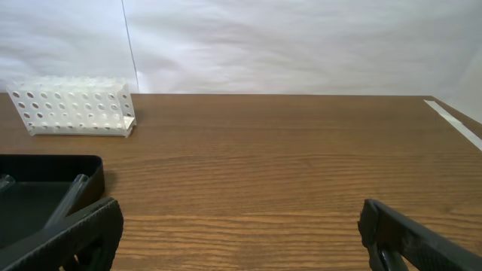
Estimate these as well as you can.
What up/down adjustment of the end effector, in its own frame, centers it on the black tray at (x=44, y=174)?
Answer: down by 5.1 inches
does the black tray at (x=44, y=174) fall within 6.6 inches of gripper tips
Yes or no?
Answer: no
